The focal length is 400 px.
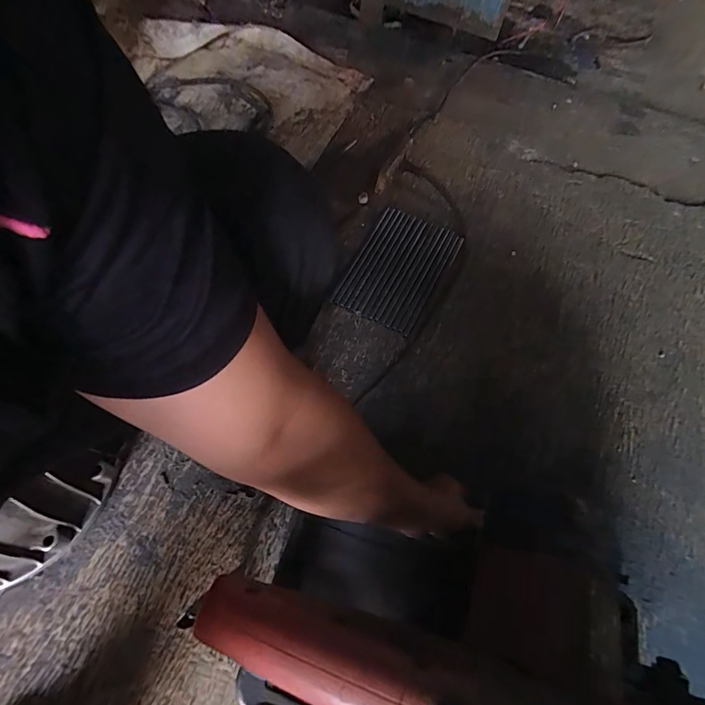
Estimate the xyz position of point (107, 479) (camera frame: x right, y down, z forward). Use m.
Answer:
(-0.353, 0.183, 0.571)

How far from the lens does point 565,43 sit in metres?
1.178

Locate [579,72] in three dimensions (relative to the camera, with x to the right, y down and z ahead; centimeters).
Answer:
(63.0, -77.8, 110.4)

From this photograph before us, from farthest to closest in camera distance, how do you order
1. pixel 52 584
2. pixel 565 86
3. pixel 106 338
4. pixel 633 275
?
pixel 565 86 > pixel 633 275 > pixel 52 584 > pixel 106 338

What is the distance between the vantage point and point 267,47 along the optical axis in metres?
1.100

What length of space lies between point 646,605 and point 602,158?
0.939 m

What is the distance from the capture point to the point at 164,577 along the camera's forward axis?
535 millimetres

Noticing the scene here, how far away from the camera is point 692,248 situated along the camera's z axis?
2.785 ft

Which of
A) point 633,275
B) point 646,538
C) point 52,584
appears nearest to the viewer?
point 52,584

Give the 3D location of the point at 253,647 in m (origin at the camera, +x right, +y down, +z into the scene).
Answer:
(-0.050, 0.150, 0.203)

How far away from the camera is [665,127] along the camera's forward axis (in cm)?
100.2

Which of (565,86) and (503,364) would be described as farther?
(565,86)

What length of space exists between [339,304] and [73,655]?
2.019 feet

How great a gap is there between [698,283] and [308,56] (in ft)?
3.729

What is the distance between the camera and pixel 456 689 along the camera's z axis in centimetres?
18.7

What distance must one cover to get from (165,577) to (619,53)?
5.476 feet

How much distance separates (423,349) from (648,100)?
101.2 cm

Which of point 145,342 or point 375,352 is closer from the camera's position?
point 145,342

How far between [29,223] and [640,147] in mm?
1268

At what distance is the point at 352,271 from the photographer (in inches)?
29.99

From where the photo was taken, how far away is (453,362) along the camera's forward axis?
702 mm

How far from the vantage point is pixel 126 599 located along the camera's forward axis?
1.715ft

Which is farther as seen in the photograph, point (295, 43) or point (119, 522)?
point (295, 43)
